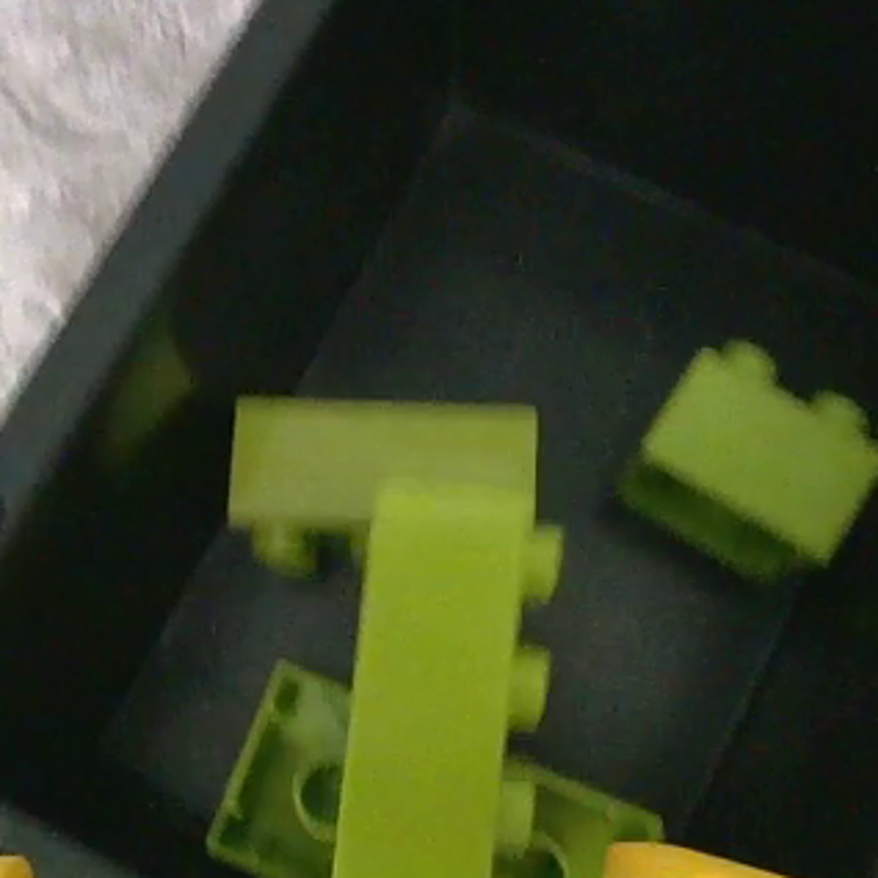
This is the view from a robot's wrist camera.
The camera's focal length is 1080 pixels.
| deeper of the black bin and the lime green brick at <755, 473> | the black bin |
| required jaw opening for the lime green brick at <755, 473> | 3 centimeters |
